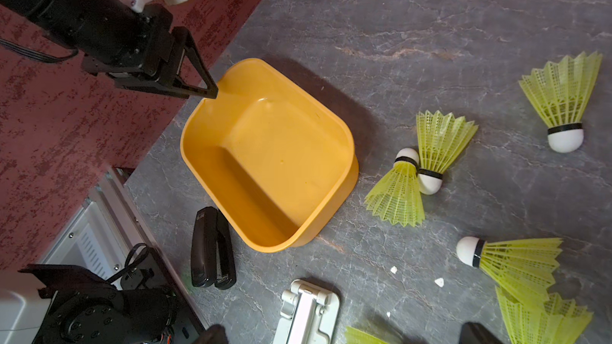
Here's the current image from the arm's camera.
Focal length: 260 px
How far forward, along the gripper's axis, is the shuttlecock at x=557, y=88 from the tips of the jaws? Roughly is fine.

0.20 metres.

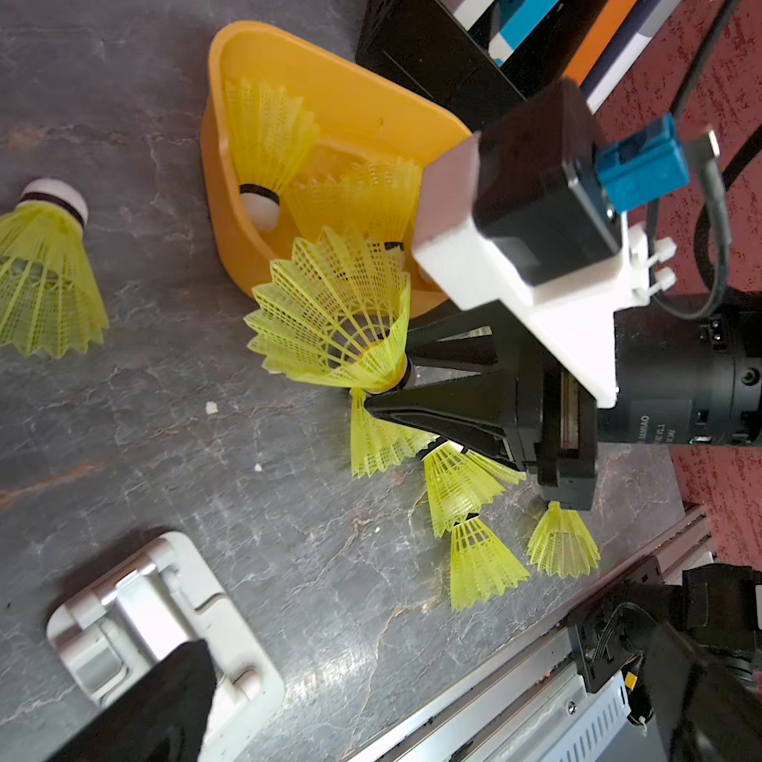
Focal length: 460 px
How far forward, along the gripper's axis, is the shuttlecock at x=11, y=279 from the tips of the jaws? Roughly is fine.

0.16 metres.

